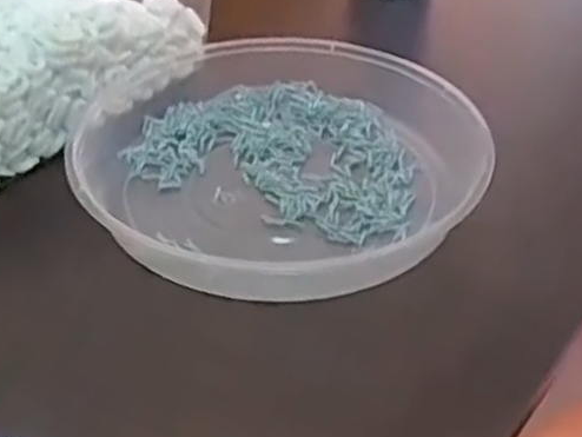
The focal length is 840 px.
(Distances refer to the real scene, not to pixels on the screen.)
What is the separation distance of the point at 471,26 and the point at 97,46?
0.48 meters

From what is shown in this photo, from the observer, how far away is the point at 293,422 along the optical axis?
1.12m

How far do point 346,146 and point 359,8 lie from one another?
33.4cm

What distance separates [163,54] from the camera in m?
0.57

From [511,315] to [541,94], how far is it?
1.001 feet

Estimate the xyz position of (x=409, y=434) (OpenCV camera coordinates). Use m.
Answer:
(0.161, 0.292, 1.125)

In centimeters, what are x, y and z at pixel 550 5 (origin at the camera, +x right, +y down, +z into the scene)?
(25.4, -20.8, 83.1)

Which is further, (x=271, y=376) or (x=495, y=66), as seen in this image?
(x=271, y=376)

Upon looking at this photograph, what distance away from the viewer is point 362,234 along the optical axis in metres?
0.46

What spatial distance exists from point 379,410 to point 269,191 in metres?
0.69

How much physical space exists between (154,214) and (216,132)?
93mm

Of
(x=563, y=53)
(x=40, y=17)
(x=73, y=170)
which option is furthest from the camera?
(x=563, y=53)

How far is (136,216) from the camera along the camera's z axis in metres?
0.47

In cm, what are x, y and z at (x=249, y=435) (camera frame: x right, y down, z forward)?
(-5.6, 28.9, 110.6)

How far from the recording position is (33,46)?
1.597 feet

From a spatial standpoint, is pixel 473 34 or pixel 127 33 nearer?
pixel 127 33

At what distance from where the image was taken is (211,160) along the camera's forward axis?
1.726ft

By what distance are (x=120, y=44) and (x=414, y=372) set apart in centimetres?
71.9

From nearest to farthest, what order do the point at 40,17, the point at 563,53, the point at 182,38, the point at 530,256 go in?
the point at 40,17 → the point at 182,38 → the point at 563,53 → the point at 530,256

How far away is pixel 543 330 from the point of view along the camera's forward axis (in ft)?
3.52

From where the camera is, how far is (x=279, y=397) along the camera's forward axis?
1.12 meters

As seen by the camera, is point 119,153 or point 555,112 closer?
point 119,153

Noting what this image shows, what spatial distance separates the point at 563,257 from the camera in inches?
40.36
